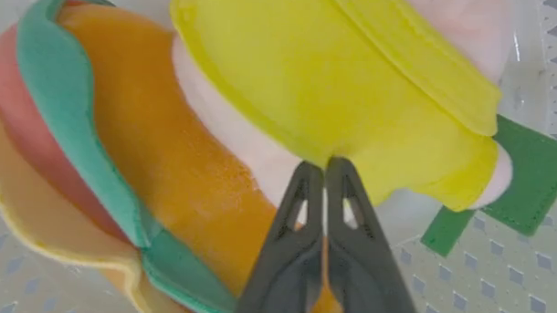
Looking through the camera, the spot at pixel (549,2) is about 16.8cm away.
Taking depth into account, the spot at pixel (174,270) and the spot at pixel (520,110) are 17.2cm apart.
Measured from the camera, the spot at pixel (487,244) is 18.8cm away.
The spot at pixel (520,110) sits 20.1cm from the camera.
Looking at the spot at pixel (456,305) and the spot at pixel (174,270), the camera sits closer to the spot at pixel (174,270).
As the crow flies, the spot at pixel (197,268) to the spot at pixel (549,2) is 16.6cm.
